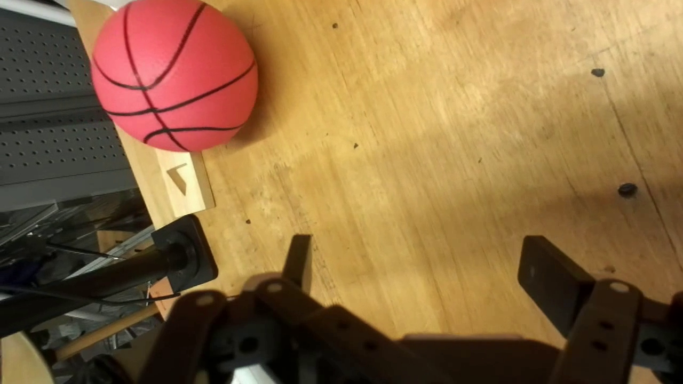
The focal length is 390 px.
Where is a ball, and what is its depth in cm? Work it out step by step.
Position in the image: (174, 63)
Edges: (92, 75), (256, 75)
Span in the image = 256 - 92 = 164 px
Physical span: about 11.9 cm
Distance = focal length * physical span / span in the image = 390 * 11.9 / 164 = 28.3 cm
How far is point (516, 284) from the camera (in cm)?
26.5
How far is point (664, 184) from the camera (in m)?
0.216
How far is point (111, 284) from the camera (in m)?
0.356
